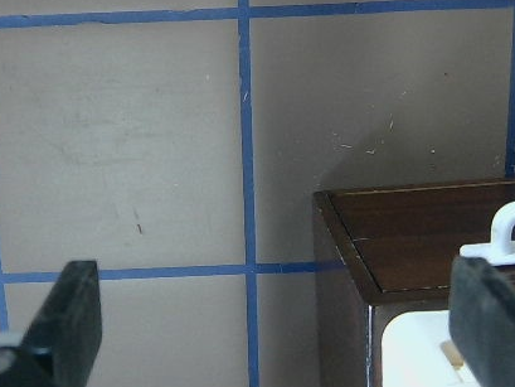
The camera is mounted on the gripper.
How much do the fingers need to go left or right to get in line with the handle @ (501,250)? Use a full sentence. Lining my fingers up with the handle @ (501,250) takes a sideways move of 15.6cm right.
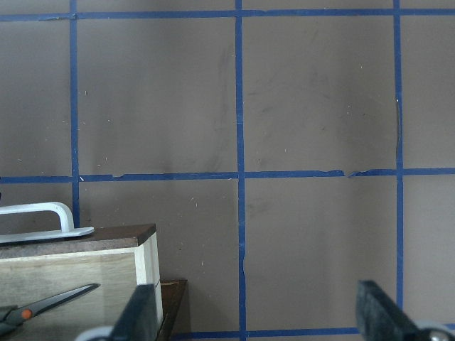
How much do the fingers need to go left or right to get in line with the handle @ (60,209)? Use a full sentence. Lining my fingers up with the handle @ (60,209) takes a sideways move of 20.4cm left.
